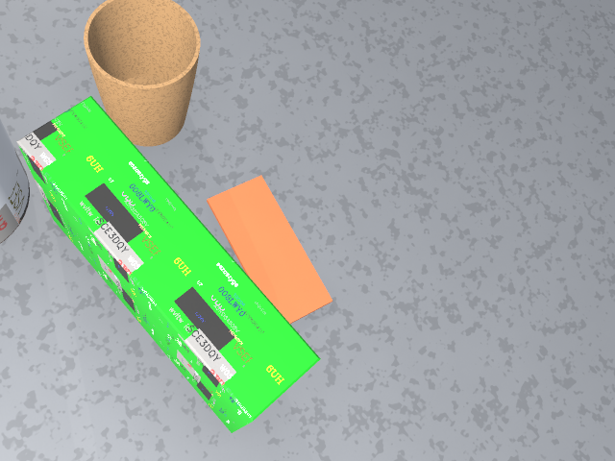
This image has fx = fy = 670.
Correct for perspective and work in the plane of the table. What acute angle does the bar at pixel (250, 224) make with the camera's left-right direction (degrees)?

~60 deg

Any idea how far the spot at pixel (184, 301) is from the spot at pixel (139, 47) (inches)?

~6.4 inches

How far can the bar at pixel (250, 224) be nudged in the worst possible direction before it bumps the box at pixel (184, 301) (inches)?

~0.6 inches

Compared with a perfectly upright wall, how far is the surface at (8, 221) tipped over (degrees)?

~0 deg

